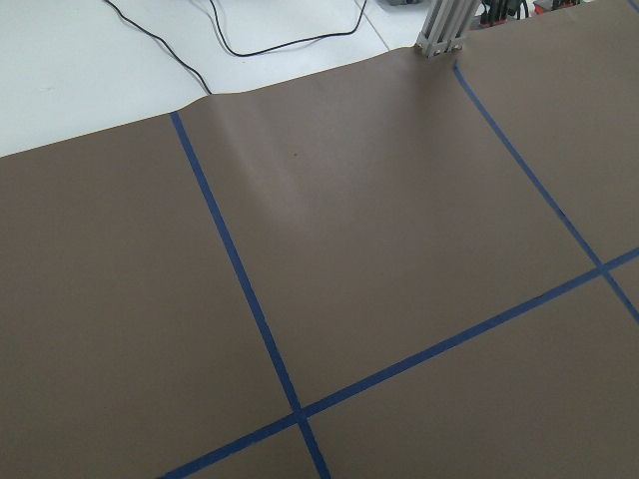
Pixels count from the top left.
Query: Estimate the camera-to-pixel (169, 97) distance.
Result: 730 mm.
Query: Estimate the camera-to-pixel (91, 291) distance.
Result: 481 mm.
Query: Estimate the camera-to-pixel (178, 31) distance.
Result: 794 mm.
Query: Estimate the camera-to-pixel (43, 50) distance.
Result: 742 mm.
